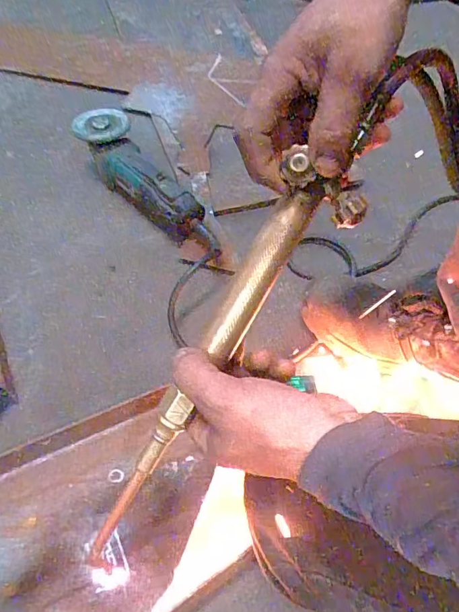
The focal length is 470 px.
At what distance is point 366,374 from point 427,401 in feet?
0.258

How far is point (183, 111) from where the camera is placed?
0.986m

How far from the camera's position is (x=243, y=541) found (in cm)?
46.7

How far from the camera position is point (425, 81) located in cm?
37.7

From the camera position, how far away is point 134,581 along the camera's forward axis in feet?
1.301

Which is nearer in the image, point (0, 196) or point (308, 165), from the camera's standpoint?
point (308, 165)

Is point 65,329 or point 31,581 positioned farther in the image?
point 65,329

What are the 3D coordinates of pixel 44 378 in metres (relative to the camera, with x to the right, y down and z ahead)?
(-0.233, 0.092, 0.592)

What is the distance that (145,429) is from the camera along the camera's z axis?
0.479 meters

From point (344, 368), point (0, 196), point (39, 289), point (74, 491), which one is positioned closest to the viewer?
point (74, 491)

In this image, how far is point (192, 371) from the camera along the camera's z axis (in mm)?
300

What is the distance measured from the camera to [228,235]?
0.753 meters

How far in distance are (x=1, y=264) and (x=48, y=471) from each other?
1.264 ft

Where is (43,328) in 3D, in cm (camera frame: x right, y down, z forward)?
(-25.7, 3.1, 64.9)

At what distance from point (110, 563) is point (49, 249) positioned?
48.0 centimetres

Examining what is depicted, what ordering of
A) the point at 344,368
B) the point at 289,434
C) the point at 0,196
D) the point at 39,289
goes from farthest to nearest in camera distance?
the point at 0,196
the point at 39,289
the point at 344,368
the point at 289,434

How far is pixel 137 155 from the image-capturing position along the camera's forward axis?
2.551 ft

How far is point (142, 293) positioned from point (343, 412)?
1.546 ft

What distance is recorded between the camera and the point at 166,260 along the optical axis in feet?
2.380

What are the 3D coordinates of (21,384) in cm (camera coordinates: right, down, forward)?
(-25.2, 9.5, 56.9)

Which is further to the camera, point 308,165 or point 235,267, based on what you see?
point 235,267

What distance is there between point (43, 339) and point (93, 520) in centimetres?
28.9

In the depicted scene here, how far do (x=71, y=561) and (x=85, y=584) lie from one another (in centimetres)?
2.3
